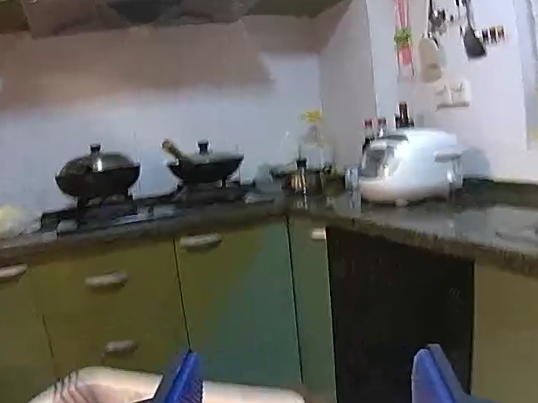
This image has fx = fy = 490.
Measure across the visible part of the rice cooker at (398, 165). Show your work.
Real size ≈ 30.4 cm
Opposite edges: (360, 165), (460, 165)
Size in the image = 460 - 360 = 100 px
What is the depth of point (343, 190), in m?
1.918
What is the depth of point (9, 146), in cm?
171.0
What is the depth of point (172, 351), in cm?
157.4
